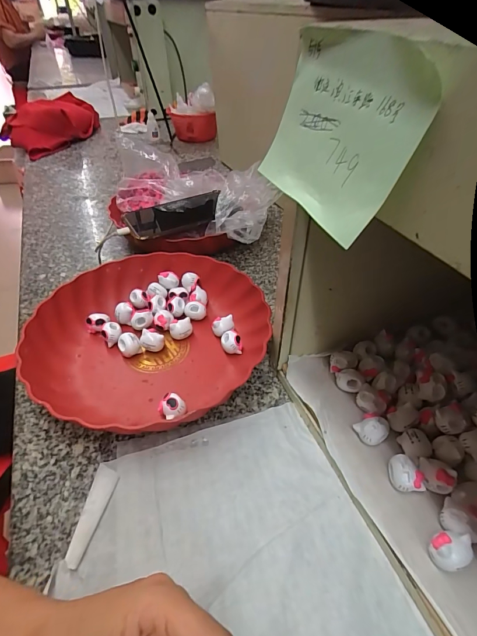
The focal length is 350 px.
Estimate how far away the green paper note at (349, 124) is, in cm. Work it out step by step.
Endpoints: (406, 38), (339, 246)
True size ≈ 10.0 cm
Size in pixels = sqrt((406 - 339)^2 + (246 - 38)^2) = 219 px
Depth = focal length * true size / size in pixels = 350 * 10.0 / 219 = 16.0 cm
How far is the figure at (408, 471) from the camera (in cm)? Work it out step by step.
Endpoints: (404, 454), (404, 493)
True size ≈ 2.8 cm
Size in pixels = 493 - 454 = 39 px
Depth = focal length * true size / size in pixels = 350 * 2.8 / 39 = 25.1 cm
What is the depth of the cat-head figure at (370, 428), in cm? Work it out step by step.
Endpoints: (360, 440), (385, 419)
True size ≈ 2.7 cm
Size in pixels = sqrt((385 - 360)^2 + (440 - 419)^2) = 33 px
Depth = focal length * true size / size in pixels = 350 * 2.7 / 33 = 28.6 cm
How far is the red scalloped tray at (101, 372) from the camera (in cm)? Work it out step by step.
Endpoints: (18, 342), (269, 342)
True size ≈ 27.1 cm
Size in pixels = 269 - 18 = 251 px
Depth = focal length * true size / size in pixels = 350 * 27.1 / 251 = 37.8 cm
